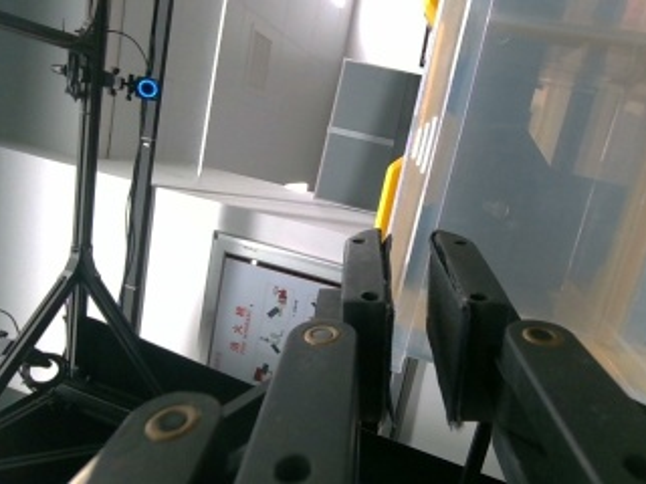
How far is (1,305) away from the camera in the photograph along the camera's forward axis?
1876 millimetres

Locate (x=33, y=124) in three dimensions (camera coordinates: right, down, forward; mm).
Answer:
(-1144, -469, 1838)

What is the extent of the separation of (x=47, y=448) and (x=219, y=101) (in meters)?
1.673

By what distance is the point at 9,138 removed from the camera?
188.6cm

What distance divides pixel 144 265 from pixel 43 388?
49.9cm

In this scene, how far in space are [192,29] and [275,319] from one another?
1.424 metres

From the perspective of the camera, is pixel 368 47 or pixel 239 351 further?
pixel 368 47

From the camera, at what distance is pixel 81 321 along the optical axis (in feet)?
4.874

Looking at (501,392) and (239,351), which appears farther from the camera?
(239,351)

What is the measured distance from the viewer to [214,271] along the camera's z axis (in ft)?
5.293

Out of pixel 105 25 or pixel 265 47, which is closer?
pixel 105 25

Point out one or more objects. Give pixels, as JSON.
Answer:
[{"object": "drawer", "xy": [580, 190]}]

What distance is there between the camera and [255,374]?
5.211ft

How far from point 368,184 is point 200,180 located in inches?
29.24

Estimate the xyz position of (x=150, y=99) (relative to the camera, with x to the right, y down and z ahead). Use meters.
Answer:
(-0.572, -0.475, 1.514)

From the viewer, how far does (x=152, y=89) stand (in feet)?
4.916

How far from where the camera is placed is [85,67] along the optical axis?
1.303 metres

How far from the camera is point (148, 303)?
1.731 metres
